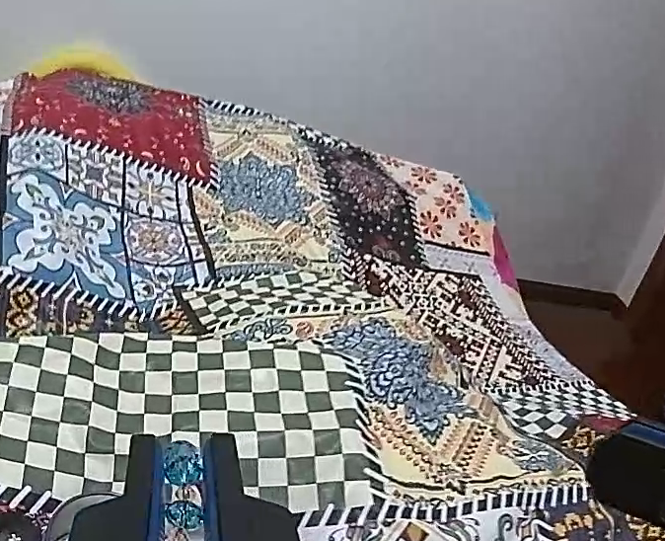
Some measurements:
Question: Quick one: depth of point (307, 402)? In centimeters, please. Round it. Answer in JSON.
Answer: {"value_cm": 33}

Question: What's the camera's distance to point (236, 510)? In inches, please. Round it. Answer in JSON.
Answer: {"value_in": 4}

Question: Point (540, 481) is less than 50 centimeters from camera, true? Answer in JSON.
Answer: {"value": true}

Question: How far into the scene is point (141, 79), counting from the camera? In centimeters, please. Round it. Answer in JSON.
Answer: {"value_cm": 135}

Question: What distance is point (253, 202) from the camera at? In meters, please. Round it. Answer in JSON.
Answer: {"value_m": 0.69}

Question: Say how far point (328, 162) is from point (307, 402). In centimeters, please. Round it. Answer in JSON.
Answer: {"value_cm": 52}

